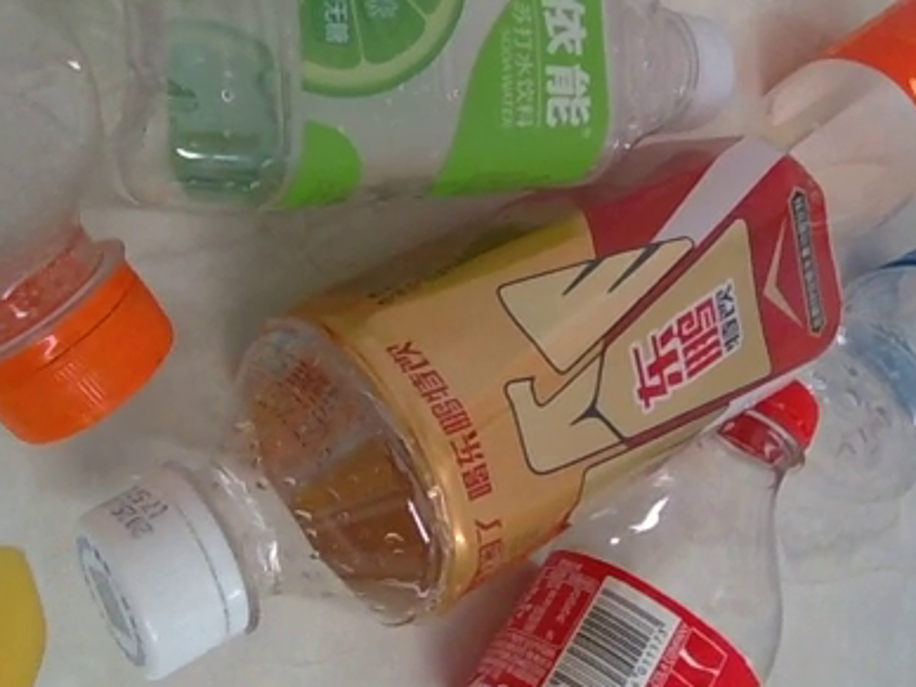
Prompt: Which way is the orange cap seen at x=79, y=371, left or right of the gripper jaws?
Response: I'm going with left.

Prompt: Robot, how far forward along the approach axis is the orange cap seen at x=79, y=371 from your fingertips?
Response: Around 49 mm forward.

